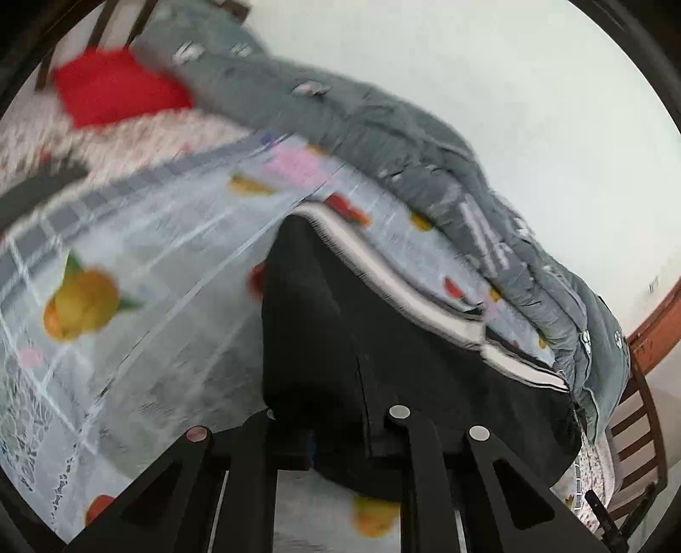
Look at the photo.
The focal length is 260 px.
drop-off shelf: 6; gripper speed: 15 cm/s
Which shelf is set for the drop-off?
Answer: Shelf 6.
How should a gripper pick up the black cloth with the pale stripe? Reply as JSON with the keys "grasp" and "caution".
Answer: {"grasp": "pinch a fold of the fabric and lift slowly", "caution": "avoid catching the sheet underneath"}
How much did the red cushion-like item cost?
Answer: Can't tell from the photo.
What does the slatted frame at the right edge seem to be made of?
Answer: It seems to be made of wood.
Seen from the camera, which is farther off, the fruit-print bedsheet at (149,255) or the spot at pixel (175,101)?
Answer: The spot at pixel (175,101)
